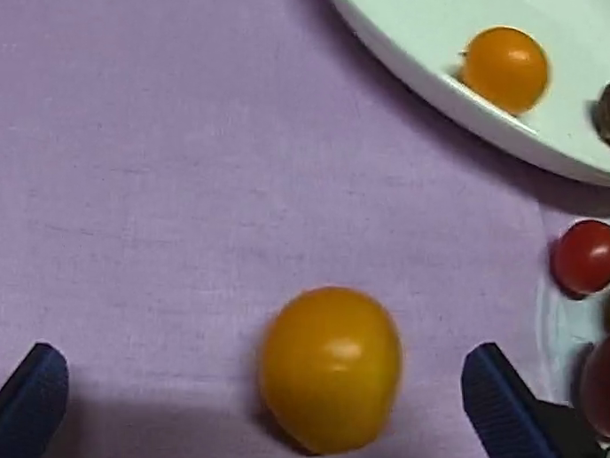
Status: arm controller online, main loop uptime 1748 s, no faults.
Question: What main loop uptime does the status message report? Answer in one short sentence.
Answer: The reported main loop uptime is 1748 s.

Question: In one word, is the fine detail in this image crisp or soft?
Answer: Soft

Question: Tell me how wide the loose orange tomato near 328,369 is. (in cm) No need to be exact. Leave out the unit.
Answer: 3

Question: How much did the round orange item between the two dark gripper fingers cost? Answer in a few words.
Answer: Can't tell from the photo

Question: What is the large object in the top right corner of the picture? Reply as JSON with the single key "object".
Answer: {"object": "white dish"}

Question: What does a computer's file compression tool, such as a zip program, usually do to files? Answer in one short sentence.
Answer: It packs files so that they take up less storage space.

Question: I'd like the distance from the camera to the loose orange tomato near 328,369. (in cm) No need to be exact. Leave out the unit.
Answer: 12

